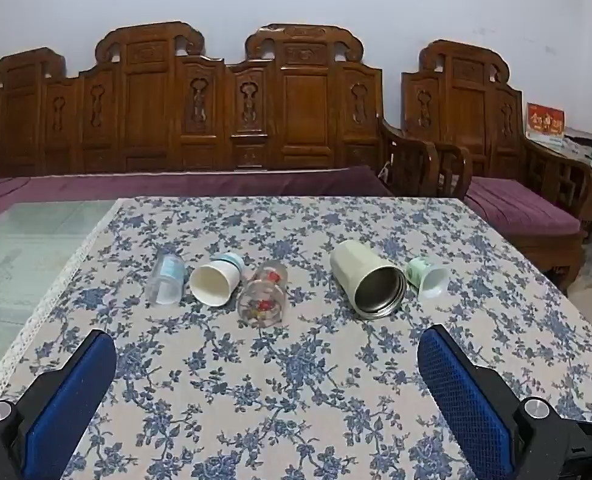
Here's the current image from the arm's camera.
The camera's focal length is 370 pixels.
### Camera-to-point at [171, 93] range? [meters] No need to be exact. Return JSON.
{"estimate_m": 1.5}

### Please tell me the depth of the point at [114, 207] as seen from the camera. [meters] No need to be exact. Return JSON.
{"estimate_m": 0.9}

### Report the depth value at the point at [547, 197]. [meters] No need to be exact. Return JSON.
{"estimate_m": 1.5}

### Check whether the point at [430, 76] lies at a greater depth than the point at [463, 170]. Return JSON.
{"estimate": true}

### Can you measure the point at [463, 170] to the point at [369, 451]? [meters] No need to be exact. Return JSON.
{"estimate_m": 1.0}

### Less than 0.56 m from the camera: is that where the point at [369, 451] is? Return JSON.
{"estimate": true}

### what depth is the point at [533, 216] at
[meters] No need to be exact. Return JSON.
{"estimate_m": 1.2}

